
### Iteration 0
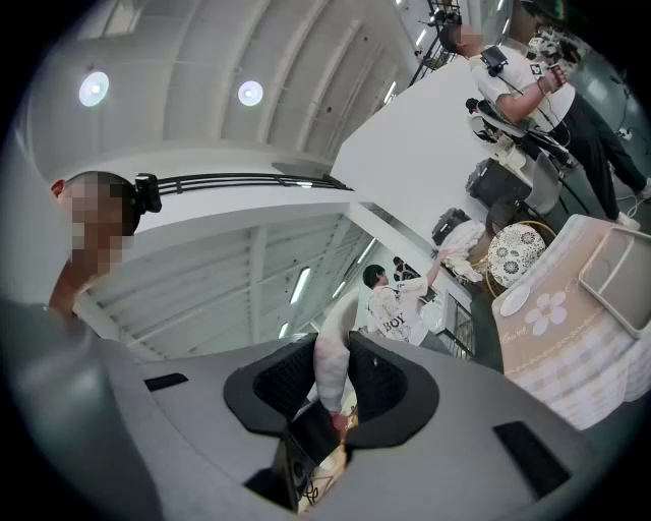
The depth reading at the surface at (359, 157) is 9 feet.

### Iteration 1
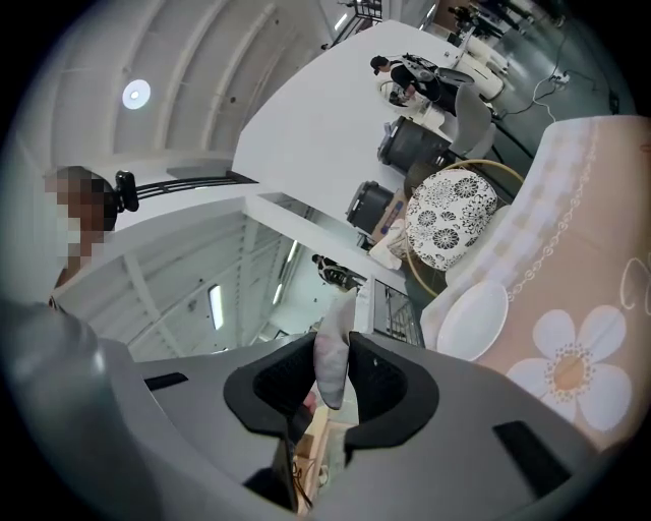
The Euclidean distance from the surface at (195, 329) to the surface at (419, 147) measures 14 feet.
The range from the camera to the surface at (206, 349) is 9 feet.
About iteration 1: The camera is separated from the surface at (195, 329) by 7 feet.
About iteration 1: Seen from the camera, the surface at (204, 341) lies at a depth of 8 feet.
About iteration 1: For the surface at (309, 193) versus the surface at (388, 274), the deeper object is the surface at (309, 193).
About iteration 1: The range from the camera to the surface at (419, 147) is 4 feet.
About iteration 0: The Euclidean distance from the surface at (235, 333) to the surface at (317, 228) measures 9 feet.
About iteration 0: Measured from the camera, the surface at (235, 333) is 9 feet away.
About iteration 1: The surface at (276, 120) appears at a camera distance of 7 feet.
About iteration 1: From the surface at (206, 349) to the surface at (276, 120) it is 16 feet.
